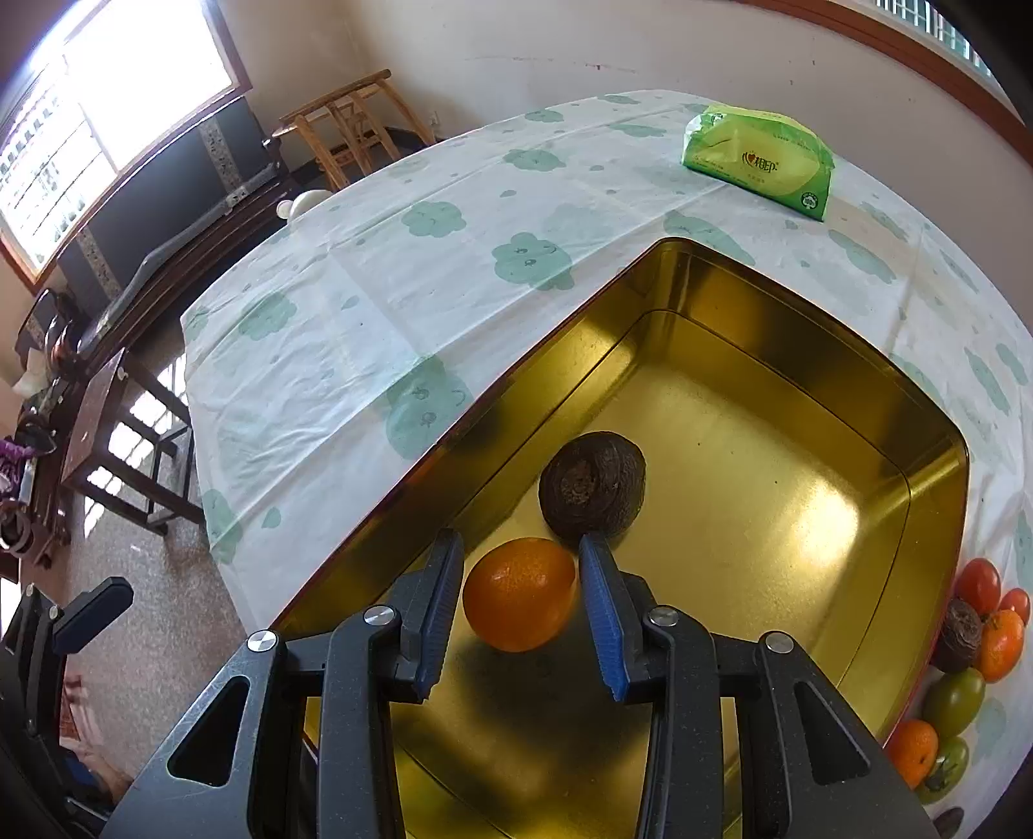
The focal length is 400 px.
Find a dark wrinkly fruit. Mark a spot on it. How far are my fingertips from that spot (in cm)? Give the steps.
Where the fingertips would meet: at (521, 547), depth ≈ 12.9 cm
Dark wrinkly fruit: at (593, 485), depth ≈ 13.2 cm
Forward = object depth − fingertip depth = 13.2 − 12.9 = 0.3 cm
Right of the fingertips ≈ 2.4 cm
Down from the fingertips ≈ -2.0 cm
Straight-line distance = √(forward² + right² + down²) = √(0.3² + 2.4² + (-2.0)²) = 3.1 cm
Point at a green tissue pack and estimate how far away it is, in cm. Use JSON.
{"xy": [762, 152], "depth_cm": 21.6}
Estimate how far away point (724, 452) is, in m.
0.155
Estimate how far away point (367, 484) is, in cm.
17.2
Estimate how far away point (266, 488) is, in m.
0.179
